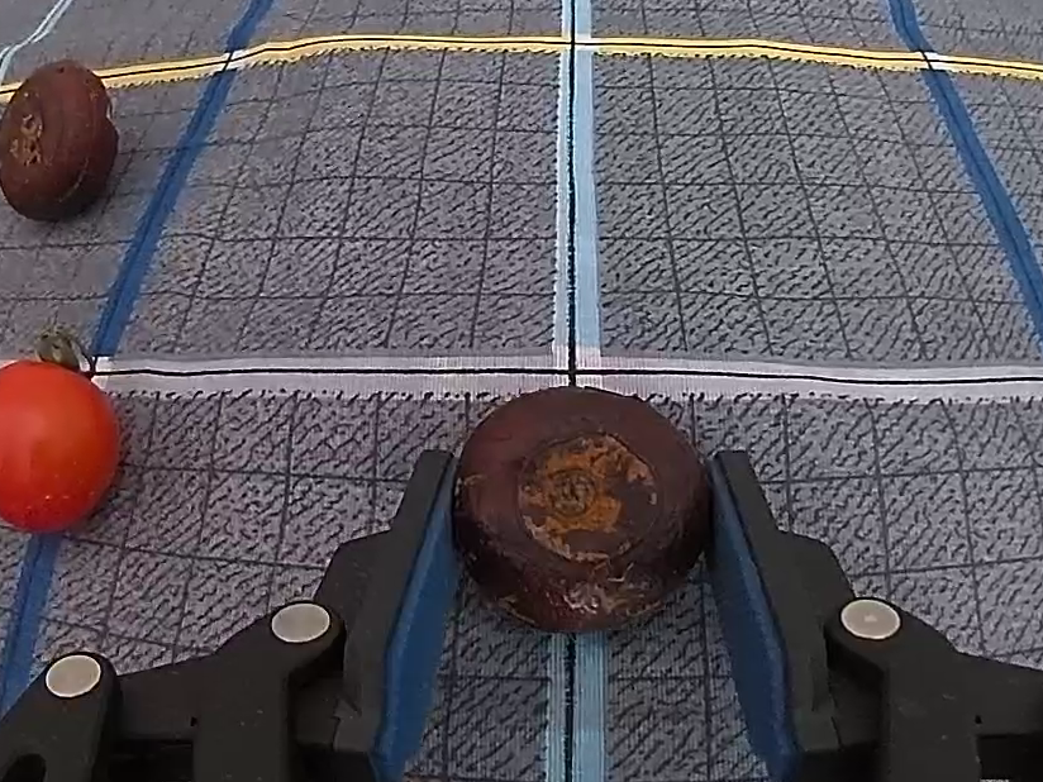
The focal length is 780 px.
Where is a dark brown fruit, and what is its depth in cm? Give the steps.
Position in the image: (582, 509)
Edges: (455, 509), (709, 509)
Size in pixels = 709 - 455 = 254 px
True size ≈ 3.6 cm
Depth = focal length * true size / size in pixels = 780 * 3.6 / 254 = 11.1 cm
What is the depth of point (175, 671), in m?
0.070
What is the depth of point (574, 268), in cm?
16.0
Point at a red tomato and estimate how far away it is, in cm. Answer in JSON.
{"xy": [41, 423], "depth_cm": 10.9}
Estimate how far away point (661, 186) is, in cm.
17.5
